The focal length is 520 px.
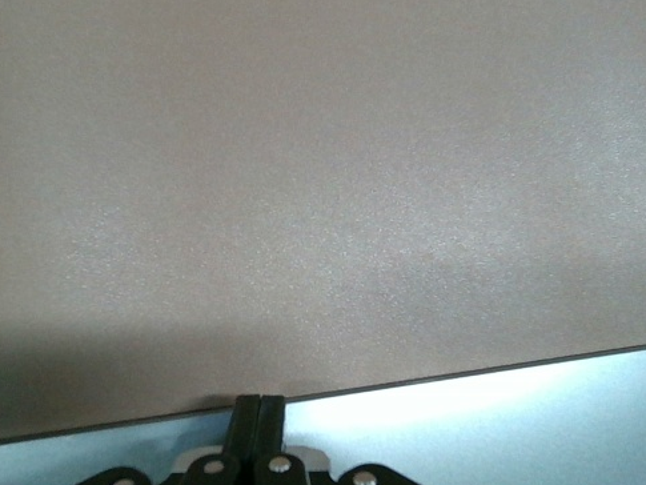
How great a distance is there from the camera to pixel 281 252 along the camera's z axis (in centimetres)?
18.6

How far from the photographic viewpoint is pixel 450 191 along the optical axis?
201mm

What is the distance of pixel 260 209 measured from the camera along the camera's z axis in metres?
0.187

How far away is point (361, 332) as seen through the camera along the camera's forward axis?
18.8 cm

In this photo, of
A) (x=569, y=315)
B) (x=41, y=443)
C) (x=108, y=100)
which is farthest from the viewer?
(x=569, y=315)

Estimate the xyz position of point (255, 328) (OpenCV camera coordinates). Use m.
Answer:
(-0.024, 0.030, 0.181)

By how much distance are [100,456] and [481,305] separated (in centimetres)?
14.2

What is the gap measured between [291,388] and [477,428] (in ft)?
0.223

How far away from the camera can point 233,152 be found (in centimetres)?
18.7

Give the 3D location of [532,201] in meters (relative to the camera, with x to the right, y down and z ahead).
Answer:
(0.082, -0.016, 0.206)

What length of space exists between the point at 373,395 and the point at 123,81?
14.4 centimetres

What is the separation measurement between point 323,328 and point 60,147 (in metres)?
0.113

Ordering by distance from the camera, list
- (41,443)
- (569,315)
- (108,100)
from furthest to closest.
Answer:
(569,315) → (108,100) → (41,443)

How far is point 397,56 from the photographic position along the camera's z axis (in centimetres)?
20.4

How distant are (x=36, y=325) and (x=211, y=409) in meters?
0.065

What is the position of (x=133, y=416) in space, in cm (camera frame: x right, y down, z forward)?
(-6.4, 5.8, 17.0)

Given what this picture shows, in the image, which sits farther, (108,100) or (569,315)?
(569,315)

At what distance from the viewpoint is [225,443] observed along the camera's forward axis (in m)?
0.132

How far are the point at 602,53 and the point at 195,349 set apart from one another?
0.668 ft

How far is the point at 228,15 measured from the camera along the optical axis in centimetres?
19.3

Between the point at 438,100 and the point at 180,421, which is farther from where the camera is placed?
the point at 438,100

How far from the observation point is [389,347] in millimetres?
189

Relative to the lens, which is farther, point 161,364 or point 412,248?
point 412,248
